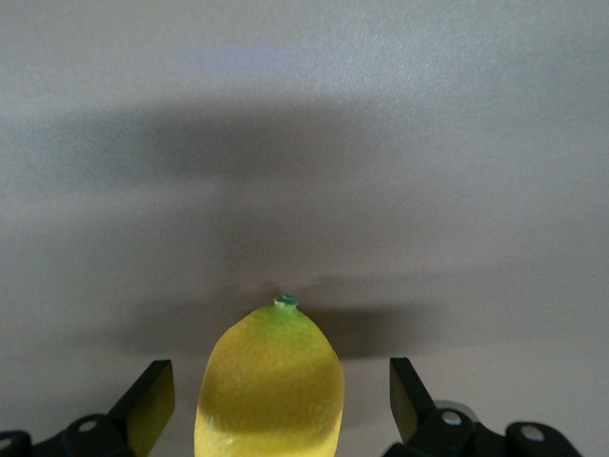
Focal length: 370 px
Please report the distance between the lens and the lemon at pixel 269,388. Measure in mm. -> About 132 millimetres.
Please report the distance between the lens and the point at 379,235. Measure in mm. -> About 168 millimetres.
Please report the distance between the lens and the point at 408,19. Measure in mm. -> About 140 millimetres.
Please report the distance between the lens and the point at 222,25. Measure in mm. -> About 143 millimetres.
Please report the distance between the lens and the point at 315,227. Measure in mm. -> About 167 millimetres.
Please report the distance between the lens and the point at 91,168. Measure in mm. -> About 162 millimetres.
